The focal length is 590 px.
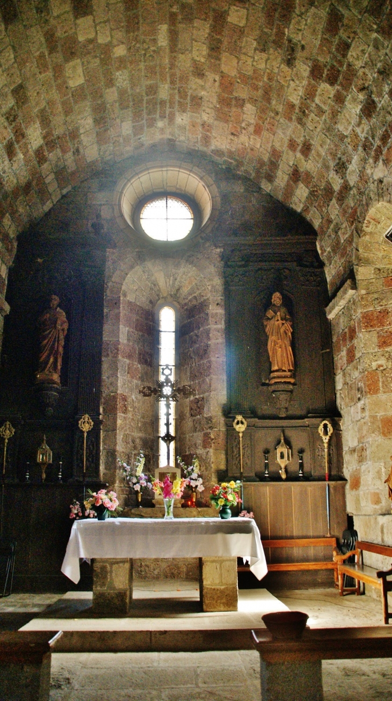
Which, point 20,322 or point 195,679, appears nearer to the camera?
point 195,679

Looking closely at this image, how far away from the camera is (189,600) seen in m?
6.77

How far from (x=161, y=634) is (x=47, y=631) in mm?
1795

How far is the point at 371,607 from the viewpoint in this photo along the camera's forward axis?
6.64 meters

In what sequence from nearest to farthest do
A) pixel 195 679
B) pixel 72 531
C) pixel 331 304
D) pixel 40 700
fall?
pixel 40 700
pixel 195 679
pixel 72 531
pixel 331 304

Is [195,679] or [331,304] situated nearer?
[195,679]

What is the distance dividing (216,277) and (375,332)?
2.95 metres

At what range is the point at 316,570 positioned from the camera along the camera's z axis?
845 cm

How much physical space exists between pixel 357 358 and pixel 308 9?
449cm

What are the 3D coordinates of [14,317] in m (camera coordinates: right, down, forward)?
(-2.92, -0.52, 9.48)

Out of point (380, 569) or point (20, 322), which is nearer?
point (380, 569)

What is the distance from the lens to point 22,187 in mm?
9086

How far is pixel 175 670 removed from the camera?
4.32 m

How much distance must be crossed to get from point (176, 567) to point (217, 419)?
2.31 m

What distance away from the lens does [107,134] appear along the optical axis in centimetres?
970

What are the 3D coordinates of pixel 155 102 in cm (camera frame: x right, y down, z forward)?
(-65, -399, 948)

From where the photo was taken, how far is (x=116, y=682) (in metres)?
4.05

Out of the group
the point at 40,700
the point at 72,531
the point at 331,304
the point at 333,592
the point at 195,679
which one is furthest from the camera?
the point at 331,304

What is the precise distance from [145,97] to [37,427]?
5433 millimetres

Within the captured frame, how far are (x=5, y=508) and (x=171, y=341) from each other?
3925 mm

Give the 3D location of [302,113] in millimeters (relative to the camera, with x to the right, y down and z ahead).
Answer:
(1514, -3384, 8391)

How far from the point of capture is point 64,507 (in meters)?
8.59

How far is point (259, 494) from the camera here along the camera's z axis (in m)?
8.78
